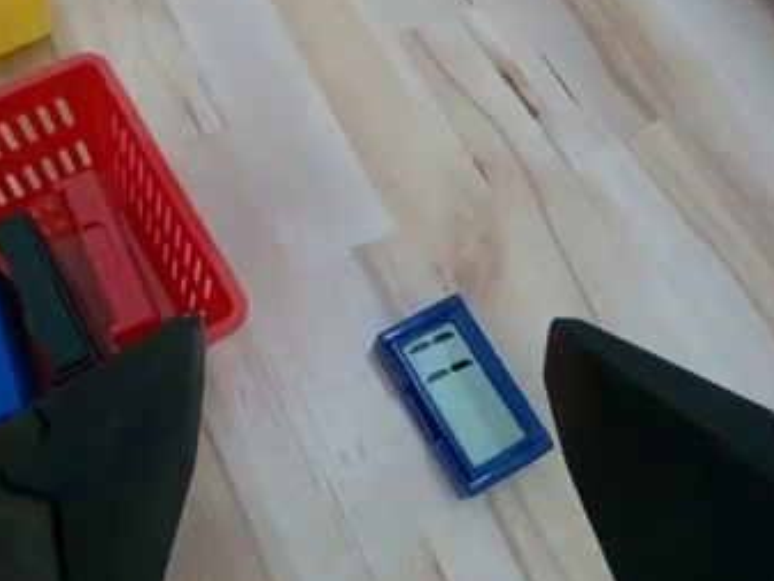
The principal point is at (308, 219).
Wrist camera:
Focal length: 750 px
Locate the blue rectangle relative to the gripper fingertips. Express the answer as x, y, z in centimeters on the camera axes x right, y down, z forward.
Answer:
(4.4, 4.2, 15.1)
